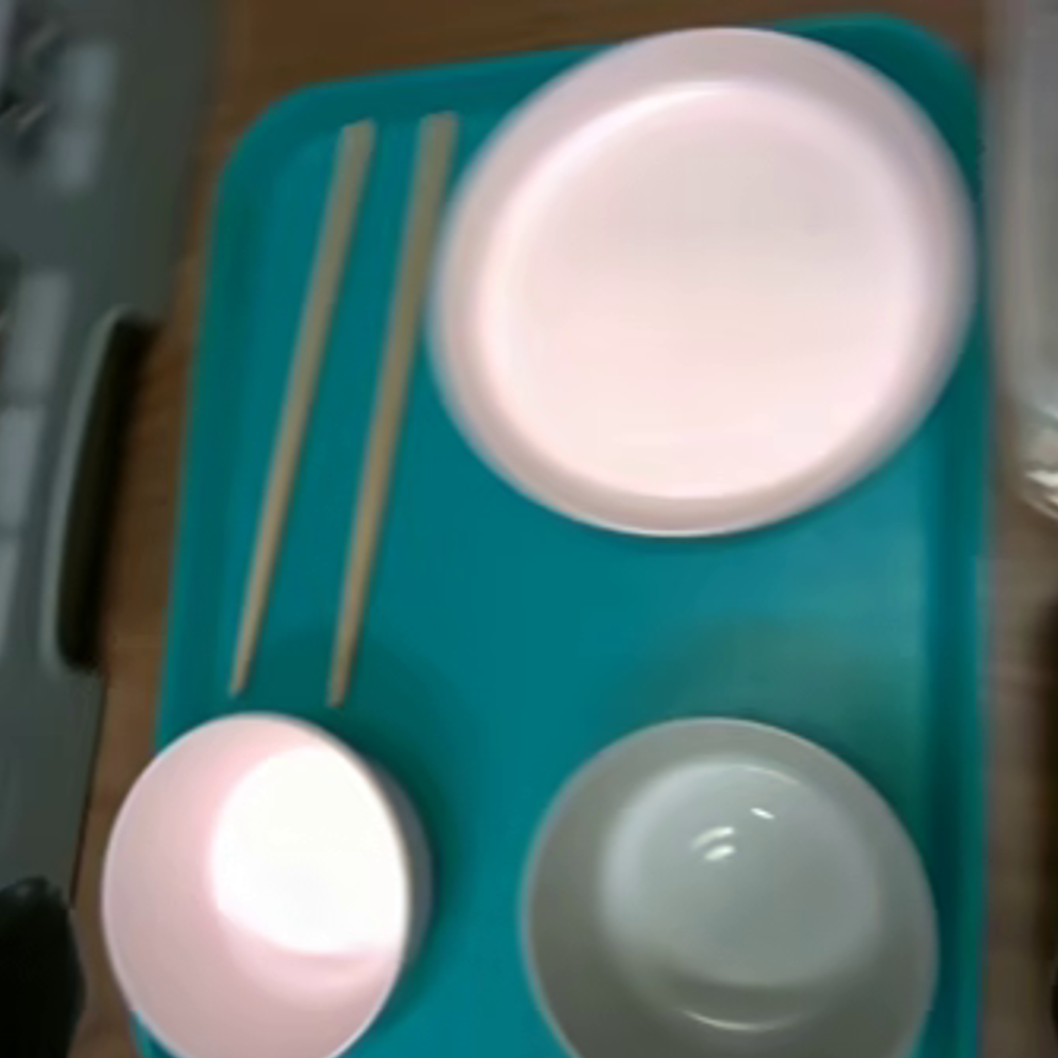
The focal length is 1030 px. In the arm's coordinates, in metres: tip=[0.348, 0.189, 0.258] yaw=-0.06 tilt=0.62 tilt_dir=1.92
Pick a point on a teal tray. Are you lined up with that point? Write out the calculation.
Teal tray: at (560, 633)
Where the gripper would land if it went straight down: (774, 776)
Gap right in the picture ≈ -0.077 m
Gap up in the picture ≈ 0.047 m
Picture right, in the arm's axes = (cos(yaw), sin(yaw)) = (cos(-0.06), sin(-0.06)) = (0.998, -0.060)
Picture up, in the arm's axes = (-sin(yaw), cos(yaw)) = (0.060, 0.998)
Move = gap right · picture right + gap up · picture up = -0.077 · (0.998, -0.060) + 0.047 · (0.060, 0.998) = (-0.074, 0.052) m
Target = tip + move = (0.348, 0.189) + (-0.074, 0.052) = (0.274, 0.241) m
Length of the move = √((-0.074)² + 0.052²) = 0.090 m
Lined up (within 0.02 m)? 0.090 ≥ 0.02, so no
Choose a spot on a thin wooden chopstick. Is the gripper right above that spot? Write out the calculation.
Thin wooden chopstick: at (358, 140)
Where the gripper would land if it went straight down: (774, 776)
Gap right in the picture ≈ -0.166 m
Gap up in the picture ≈ 0.253 m
Picture right, in the arm's axes = (cos(yaw), sin(yaw)) = (cos(-0.06), sin(-0.06)) = (0.998, -0.060)
Picture up, in the arm's axes = (-sin(yaw), cos(yaw)) = (0.060, 0.998)
Move = gap right · picture right + gap up · picture up = -0.166 · (0.998, -0.060) + 0.253 · (0.060, 0.998) = (-0.150, 0.262) m
Target = tip + move = (0.348, 0.189) + (-0.150, 0.262) = (0.198, 0.451) m
Length of the move = √((-0.150)² + 0.262²) = 0.302 m
Lined up (within 0.02 m)? 0.302 ≥ 0.02, so no
